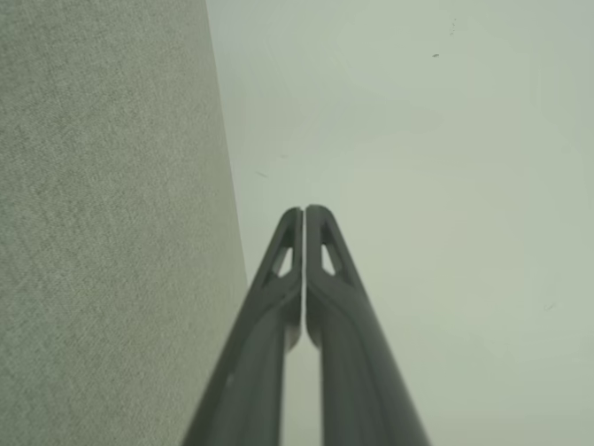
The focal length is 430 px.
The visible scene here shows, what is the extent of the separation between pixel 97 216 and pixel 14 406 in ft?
0.318

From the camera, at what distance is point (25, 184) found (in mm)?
179

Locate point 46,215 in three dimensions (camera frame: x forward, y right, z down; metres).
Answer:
(0.192, -0.113, -0.003)

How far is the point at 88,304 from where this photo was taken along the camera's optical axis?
22.5 centimetres

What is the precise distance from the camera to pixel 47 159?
192mm

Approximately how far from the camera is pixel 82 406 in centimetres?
22.4

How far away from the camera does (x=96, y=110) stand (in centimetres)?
22.8

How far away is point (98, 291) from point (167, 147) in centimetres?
12.3

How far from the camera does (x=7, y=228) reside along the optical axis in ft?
0.560

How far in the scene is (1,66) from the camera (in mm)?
163

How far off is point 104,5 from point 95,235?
12.9cm

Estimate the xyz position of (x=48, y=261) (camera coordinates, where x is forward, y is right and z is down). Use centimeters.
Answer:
(19.4, -11.3, 1.7)

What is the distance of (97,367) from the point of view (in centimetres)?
23.5

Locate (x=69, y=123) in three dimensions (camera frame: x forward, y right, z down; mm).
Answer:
(206, -111, -49)

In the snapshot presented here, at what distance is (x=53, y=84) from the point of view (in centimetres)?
19.4

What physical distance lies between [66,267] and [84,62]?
10.5 cm
